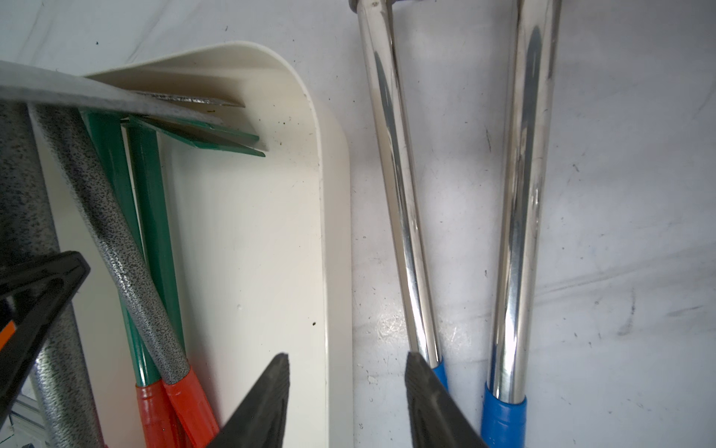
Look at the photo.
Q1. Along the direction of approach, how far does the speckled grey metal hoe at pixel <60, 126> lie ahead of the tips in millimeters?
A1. Around 105 millimeters

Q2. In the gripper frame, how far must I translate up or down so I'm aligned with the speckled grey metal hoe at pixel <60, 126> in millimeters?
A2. 68 millimeters up

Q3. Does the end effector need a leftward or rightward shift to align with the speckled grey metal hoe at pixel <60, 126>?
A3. Left

